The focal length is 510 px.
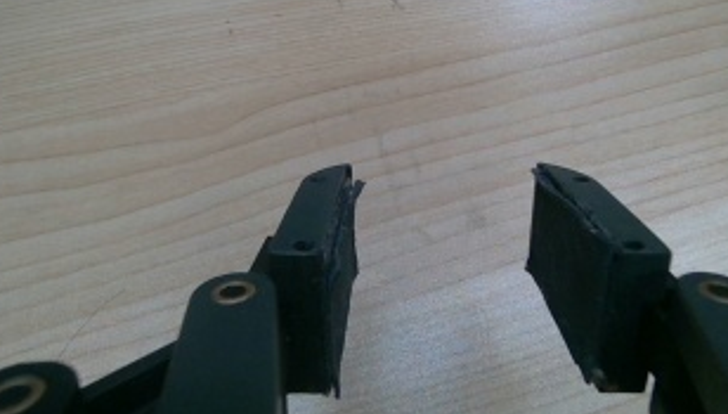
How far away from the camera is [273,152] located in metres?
0.16

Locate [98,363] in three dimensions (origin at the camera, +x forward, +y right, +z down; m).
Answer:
(0.135, -0.068, 0.040)

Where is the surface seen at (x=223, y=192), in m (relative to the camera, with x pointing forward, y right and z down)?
(0.157, -0.042, -0.005)

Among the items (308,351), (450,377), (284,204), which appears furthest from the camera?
(284,204)

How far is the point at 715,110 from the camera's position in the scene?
16.3 centimetres

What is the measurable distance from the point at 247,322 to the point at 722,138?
16.5cm

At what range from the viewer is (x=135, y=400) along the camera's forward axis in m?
0.07

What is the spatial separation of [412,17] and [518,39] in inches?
1.58

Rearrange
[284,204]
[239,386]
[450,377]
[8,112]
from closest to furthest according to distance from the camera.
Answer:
[239,386], [450,377], [284,204], [8,112]

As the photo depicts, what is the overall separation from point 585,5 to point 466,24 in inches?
1.88

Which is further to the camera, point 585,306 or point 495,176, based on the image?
point 495,176

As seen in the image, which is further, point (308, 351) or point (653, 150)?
point (653, 150)

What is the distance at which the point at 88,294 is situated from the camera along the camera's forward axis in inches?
5.69

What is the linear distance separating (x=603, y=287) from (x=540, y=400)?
6.4 cm

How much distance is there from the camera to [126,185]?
0.16 meters

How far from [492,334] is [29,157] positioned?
0.15 meters

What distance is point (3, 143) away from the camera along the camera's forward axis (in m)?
0.17

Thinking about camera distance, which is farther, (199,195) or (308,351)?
(199,195)

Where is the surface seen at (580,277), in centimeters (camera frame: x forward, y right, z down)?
(8.2, 3.5, 1.1)

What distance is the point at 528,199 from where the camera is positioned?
15.1cm

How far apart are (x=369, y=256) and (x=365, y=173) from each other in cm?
2.7

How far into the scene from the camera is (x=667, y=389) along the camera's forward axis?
69 mm

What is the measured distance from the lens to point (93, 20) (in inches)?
7.66
